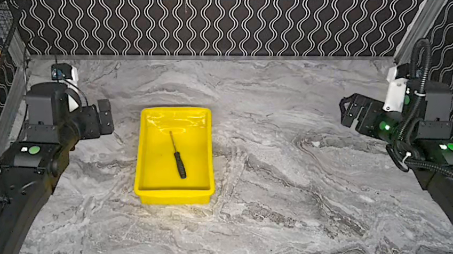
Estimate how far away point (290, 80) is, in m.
1.176
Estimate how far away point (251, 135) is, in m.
1.058
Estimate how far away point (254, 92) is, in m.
1.149
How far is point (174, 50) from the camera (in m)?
1.254
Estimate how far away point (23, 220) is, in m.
0.510
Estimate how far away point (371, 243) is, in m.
0.878
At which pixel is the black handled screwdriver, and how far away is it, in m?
(182, 173), 0.964 m
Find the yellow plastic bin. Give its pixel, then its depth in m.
(158, 180), 0.959 m
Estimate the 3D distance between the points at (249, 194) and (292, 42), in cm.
51.7
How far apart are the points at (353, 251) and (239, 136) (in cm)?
37.7
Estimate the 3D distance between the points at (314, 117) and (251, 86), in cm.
19.9
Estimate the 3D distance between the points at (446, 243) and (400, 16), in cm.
62.3
